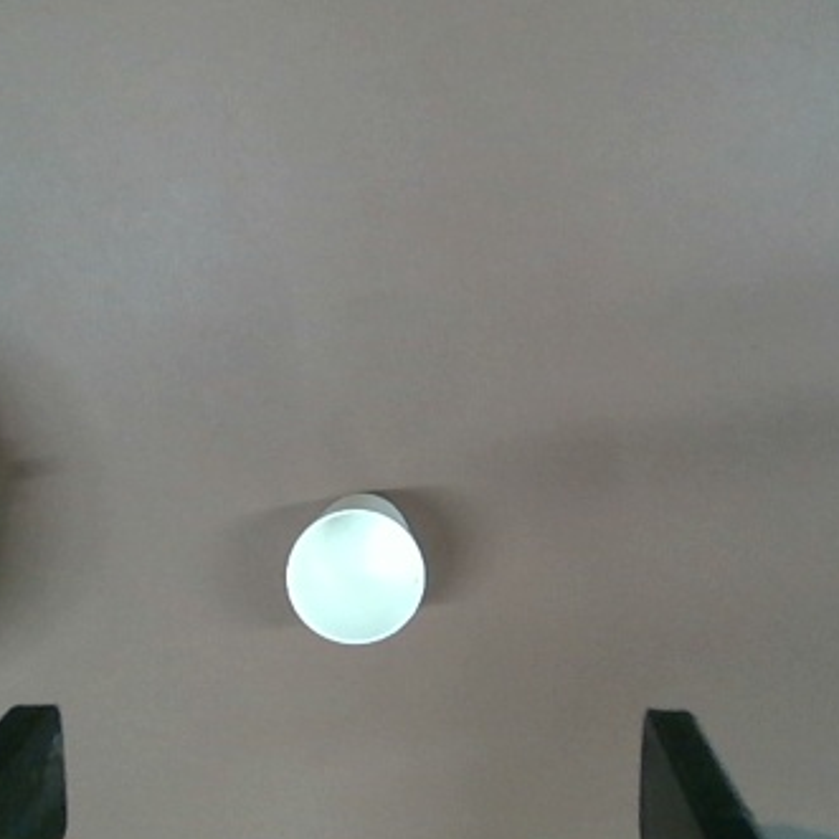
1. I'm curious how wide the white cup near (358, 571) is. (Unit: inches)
3.1 in
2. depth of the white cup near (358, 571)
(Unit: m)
0.543 m
